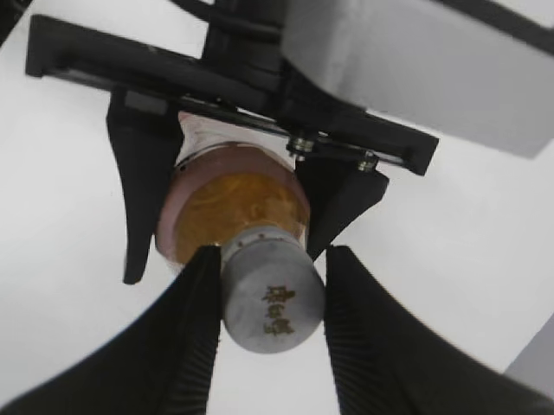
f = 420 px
the surface at [26, 327] camera range ... 31.5 centimetres.
the surface at [415, 333] camera range ... 7.7 centimetres.
the surface at [483, 296] camera range ... 43.1 centimetres.
the surface at [21, 376] camera range ... 32.3 centimetres.
the surface at [99, 110] camera range ... 29.4 centimetres.
the surface at [99, 390] camera range ... 6.1 centimetres.
